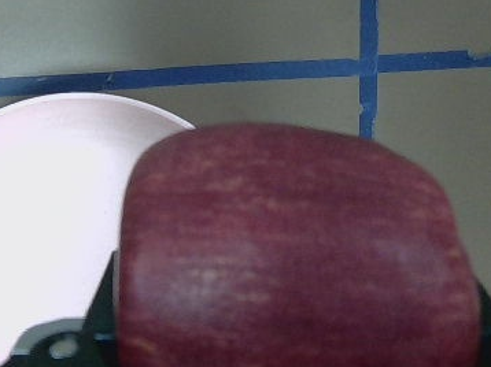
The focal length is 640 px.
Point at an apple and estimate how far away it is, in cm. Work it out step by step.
Location: (299, 314)
Endpoints: (117, 290), (476, 290)
Apparent span = 476 - 117 = 359 px
Actual span ≈ 6.8 cm
Depth = focal length × actual span / apparent span = 640 × 6.8 / 359 = 12.1 cm
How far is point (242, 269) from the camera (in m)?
0.117
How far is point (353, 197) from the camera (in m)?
0.125
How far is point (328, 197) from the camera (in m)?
0.124
